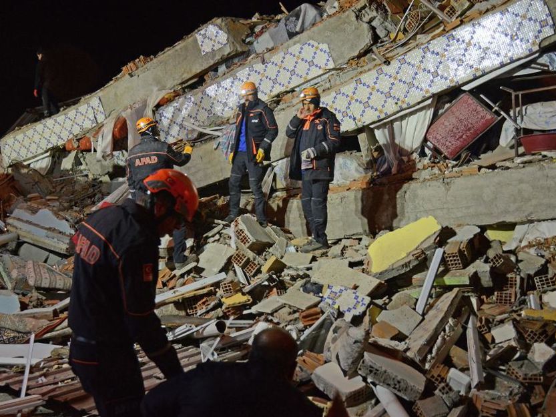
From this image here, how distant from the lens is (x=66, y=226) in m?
10.4

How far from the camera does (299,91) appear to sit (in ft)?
37.4

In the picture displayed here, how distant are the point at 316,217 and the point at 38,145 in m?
9.55

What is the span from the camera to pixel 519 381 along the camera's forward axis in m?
5.63

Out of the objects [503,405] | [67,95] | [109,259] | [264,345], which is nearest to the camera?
[264,345]

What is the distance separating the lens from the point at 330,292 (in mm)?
7214

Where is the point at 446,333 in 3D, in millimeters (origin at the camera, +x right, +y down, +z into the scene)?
(1765, 1314, 6200)

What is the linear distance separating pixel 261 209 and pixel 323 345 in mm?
3293

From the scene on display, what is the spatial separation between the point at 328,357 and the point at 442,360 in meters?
1.13

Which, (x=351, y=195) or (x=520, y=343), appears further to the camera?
(x=351, y=195)

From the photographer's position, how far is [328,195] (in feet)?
32.0

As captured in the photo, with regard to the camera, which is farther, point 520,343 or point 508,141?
point 508,141

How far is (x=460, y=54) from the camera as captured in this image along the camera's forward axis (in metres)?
9.22

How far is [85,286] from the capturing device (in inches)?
127

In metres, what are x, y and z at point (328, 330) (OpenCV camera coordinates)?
(0.58, 1.42, 6.78)

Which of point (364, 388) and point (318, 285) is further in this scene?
point (318, 285)

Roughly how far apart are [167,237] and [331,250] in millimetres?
2830

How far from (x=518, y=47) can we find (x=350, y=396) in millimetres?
6180

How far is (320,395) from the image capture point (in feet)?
18.6

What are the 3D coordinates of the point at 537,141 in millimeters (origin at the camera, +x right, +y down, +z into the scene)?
(3812, -993, 8753)

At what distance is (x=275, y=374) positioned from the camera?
2.58 metres

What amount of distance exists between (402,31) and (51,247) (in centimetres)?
740

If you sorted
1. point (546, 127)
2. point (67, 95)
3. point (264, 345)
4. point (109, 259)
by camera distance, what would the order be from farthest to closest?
point (67, 95) → point (546, 127) → point (109, 259) → point (264, 345)
